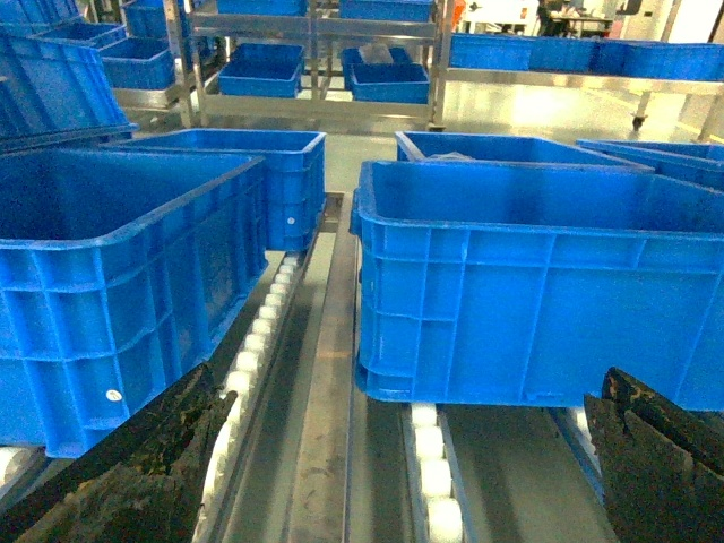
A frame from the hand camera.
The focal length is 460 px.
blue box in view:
Yep.
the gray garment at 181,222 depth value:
Gray garment not found.
